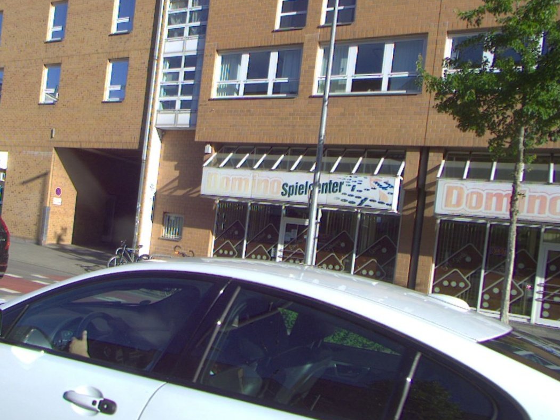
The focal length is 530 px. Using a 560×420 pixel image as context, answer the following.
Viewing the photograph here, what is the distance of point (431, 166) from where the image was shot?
54.9 feet

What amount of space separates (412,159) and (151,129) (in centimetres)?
975

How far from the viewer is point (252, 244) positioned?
19462mm

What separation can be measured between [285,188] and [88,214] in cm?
1190

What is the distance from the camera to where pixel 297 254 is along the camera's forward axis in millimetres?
18710

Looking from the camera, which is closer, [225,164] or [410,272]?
[410,272]

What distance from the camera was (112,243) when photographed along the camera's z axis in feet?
92.5

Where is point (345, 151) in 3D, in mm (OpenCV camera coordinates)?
(2084, -1871, 18405)

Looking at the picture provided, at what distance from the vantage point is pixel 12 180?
23.2 meters

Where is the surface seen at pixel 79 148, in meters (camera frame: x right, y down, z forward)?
(-8.60, -2.59, 21.77)

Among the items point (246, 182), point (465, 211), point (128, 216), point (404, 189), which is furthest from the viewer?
point (128, 216)

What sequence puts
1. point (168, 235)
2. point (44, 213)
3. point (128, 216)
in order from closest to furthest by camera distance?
1. point (168, 235)
2. point (44, 213)
3. point (128, 216)

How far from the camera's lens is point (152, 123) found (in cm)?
2046

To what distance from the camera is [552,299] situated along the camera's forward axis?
16.0 metres

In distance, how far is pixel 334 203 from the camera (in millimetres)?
16980

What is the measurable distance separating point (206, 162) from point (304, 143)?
384 centimetres

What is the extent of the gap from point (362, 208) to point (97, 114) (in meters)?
11.9

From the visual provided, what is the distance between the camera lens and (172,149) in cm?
2079

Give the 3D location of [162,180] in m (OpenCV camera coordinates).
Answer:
(-4.75, -1.15, 20.81)

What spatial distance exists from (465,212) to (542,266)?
267 cm

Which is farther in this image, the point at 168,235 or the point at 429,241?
the point at 168,235

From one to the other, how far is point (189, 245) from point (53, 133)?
8.38m

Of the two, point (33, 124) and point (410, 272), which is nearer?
point (410, 272)
